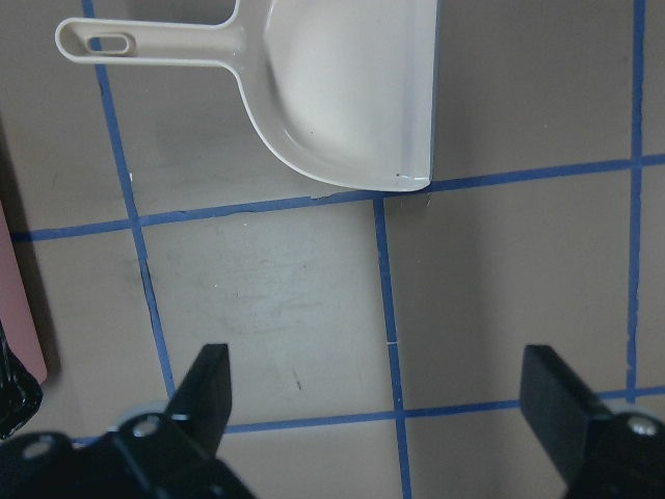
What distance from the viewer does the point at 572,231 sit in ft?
1.51

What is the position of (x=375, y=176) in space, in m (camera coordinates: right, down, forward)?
(0.035, -0.066, 0.440)

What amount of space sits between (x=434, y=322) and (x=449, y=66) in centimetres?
24.4

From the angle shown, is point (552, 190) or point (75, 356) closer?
point (552, 190)

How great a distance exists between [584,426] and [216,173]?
1.343 feet

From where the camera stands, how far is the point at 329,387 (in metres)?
0.49

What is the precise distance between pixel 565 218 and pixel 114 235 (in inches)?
17.16

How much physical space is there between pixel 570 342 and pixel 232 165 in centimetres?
37.5

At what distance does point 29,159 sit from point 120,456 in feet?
1.51

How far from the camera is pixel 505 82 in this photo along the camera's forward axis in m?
0.44

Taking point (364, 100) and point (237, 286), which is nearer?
point (364, 100)

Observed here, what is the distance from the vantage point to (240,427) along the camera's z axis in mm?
499

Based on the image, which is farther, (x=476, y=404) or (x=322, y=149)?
(x=476, y=404)

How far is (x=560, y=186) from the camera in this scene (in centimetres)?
45.6

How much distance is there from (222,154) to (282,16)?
0.14 m

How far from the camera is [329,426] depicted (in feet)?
1.64

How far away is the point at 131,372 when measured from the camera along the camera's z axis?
0.49 m

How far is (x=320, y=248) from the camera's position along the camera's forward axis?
47.0cm

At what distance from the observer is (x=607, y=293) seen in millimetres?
470

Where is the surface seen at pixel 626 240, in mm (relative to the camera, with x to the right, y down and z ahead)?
(278, -7, 462)

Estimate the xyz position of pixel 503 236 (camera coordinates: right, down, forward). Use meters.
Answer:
(0.160, -0.011, 0.463)
